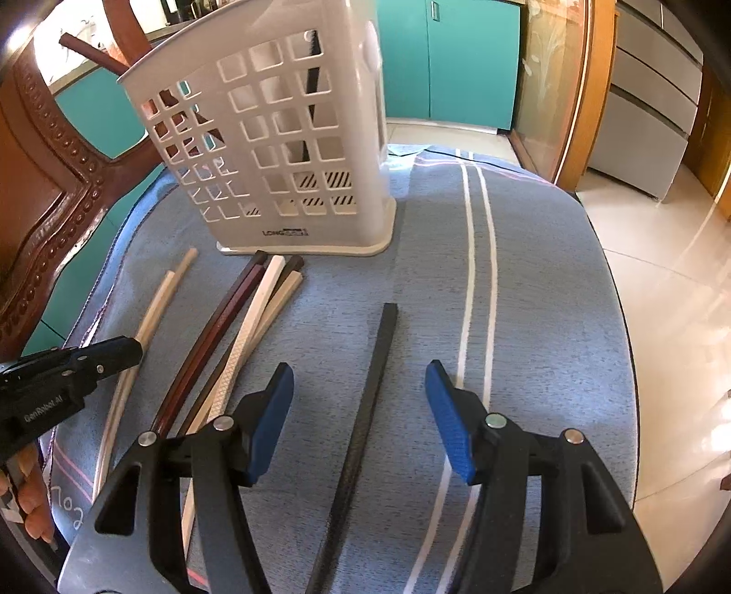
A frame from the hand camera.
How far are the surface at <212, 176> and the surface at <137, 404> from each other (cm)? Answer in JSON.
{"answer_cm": 15.2}
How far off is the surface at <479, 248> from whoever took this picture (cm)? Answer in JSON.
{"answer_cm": 15.5}
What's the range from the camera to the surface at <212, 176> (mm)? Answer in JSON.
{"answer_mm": 139}
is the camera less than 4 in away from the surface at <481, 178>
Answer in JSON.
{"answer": false}
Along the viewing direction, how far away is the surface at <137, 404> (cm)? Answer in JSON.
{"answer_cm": 12.8}
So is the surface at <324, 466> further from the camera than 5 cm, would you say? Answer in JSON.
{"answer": true}
